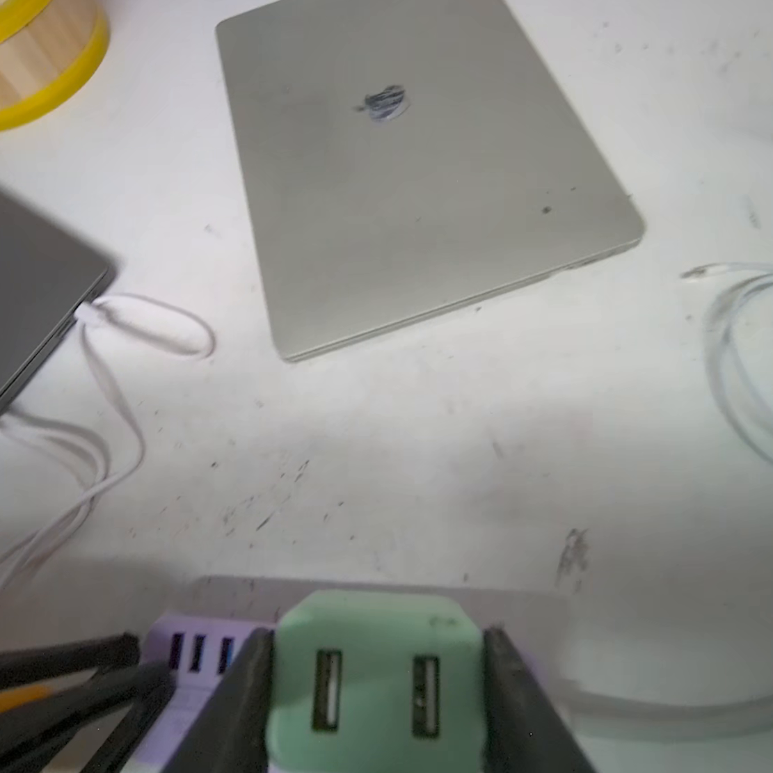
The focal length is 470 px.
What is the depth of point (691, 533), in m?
0.208
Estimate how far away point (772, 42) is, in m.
0.309
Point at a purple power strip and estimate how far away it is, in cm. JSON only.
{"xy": [196, 645], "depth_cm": 19.2}
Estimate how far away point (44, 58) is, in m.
0.371
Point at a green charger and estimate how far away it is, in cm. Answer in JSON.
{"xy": [377, 709], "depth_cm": 8.0}
